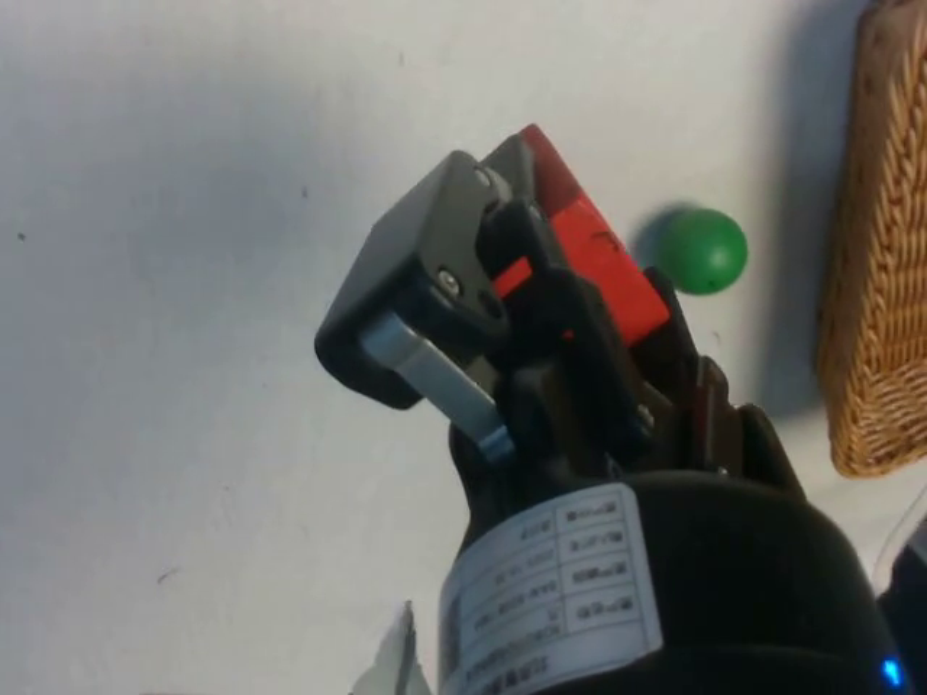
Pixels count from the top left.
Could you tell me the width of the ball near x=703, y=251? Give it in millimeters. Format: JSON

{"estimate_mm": 42}

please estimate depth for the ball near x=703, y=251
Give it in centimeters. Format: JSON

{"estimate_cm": 42.6}

